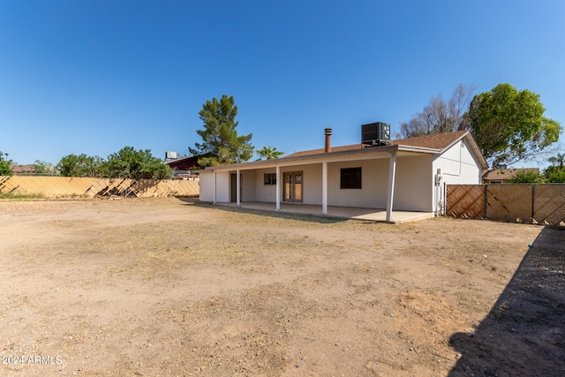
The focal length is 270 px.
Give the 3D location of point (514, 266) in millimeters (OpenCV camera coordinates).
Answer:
(3969, 1330, 4586)

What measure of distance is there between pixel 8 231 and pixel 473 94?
31.5 meters

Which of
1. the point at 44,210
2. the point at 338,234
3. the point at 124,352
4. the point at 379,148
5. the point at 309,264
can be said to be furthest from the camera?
the point at 44,210

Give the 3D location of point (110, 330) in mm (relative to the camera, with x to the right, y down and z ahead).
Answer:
(-1643, 1360, 2562)

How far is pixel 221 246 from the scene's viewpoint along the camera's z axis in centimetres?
613

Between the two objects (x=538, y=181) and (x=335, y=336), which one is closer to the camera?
(x=335, y=336)

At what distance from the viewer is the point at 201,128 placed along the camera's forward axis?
28359mm

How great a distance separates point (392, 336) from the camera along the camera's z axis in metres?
2.44

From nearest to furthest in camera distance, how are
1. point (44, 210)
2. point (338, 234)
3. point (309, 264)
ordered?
point (309, 264)
point (338, 234)
point (44, 210)

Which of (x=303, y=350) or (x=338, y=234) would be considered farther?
(x=338, y=234)

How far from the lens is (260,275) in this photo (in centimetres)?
414

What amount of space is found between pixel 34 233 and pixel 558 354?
35.9ft

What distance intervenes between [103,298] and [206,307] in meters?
1.36

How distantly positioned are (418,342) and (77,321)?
3307 millimetres

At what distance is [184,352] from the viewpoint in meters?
2.20

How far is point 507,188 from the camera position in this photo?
403 inches

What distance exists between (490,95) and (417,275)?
23954 millimetres

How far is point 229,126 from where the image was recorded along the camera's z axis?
93.4 feet

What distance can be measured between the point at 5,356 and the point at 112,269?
7.90 feet

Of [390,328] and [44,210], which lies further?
[44,210]

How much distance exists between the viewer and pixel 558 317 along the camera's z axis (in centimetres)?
281

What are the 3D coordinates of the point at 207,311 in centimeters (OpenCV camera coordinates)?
(-83, 136, 297)

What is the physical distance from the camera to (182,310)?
9.83ft
